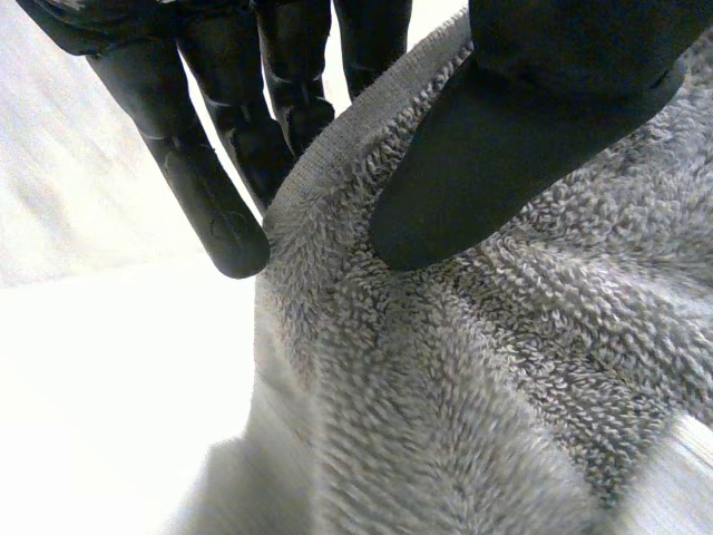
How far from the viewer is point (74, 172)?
49.9 centimetres

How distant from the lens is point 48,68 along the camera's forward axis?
45.9cm

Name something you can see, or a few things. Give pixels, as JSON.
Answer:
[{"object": "towel", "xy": [469, 369]}]

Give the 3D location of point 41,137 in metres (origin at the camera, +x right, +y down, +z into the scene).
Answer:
(-0.343, -0.145, 0.470)

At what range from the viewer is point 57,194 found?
49.3cm

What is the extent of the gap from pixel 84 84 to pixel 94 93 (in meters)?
0.01

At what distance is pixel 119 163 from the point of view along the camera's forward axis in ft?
1.75

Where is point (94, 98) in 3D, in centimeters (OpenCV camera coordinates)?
(-30.2, -19.8, 49.6)

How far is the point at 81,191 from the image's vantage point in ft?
1.67

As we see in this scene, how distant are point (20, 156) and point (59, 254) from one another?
0.372ft

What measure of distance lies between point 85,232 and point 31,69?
0.585 feet

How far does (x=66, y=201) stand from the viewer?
50.1cm

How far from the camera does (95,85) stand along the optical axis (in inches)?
19.45

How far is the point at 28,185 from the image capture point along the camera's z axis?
0.47 metres
